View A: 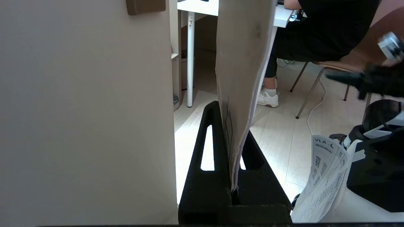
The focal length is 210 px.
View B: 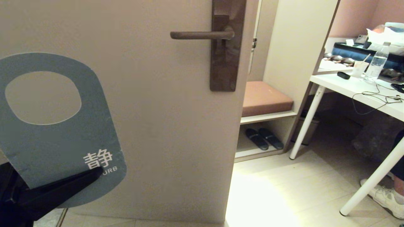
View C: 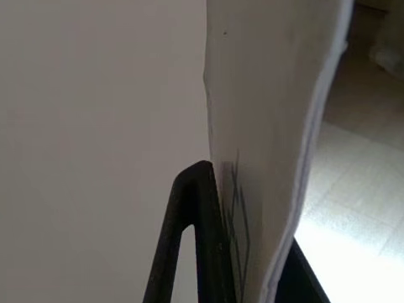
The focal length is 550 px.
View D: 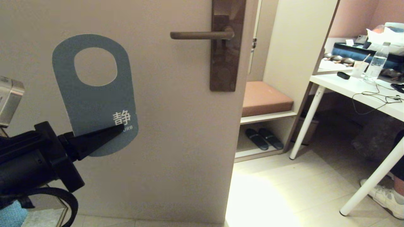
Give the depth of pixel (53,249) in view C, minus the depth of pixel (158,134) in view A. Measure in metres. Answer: -0.2 metres
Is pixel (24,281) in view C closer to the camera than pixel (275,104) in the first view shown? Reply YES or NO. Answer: YES
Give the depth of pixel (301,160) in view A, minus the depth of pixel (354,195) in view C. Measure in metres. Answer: -0.2 metres
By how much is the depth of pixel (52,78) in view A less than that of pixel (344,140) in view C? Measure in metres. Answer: 1.4 metres
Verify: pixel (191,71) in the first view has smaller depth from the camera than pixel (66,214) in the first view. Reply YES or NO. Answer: NO
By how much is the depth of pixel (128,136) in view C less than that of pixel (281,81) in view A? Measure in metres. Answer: 1.6 metres
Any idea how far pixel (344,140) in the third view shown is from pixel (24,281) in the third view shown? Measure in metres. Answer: approximately 1.4 metres
